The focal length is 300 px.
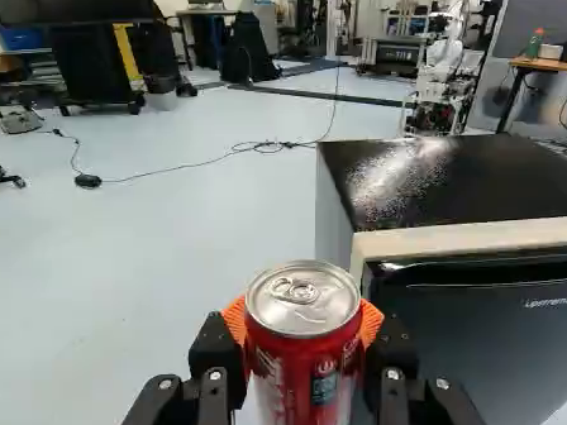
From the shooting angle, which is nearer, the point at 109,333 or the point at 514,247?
the point at 514,247

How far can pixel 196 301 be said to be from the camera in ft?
4.283

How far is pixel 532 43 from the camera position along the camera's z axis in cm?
255.4

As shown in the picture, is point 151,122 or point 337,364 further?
point 151,122

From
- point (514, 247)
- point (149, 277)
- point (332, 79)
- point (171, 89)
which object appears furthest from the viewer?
point (332, 79)

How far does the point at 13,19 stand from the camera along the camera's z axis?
11.123 feet

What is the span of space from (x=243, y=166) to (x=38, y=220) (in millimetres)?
1392

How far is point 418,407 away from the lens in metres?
0.106

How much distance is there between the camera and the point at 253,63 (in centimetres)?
548.9

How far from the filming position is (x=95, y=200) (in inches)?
84.18

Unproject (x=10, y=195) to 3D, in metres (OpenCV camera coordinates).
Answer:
(-1.889, -0.106, 2.256)

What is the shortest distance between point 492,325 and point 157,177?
2440mm

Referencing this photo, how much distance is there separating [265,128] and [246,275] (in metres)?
2.323

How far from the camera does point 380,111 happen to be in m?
3.940

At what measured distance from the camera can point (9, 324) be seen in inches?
48.49

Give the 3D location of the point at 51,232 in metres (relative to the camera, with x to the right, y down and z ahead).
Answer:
(-1.324, 0.123, 1.826)

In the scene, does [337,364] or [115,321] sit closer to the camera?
[337,364]

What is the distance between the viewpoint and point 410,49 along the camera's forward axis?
17.523 feet

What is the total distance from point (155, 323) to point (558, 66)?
10.866 ft

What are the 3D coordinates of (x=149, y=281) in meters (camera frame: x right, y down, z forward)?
(-0.616, 0.326, 1.426)

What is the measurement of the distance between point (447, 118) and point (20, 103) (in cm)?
496.6

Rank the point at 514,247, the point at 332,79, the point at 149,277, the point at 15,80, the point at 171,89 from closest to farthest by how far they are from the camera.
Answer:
1. the point at 514,247
2. the point at 149,277
3. the point at 171,89
4. the point at 15,80
5. the point at 332,79

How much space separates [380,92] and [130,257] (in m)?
4.393
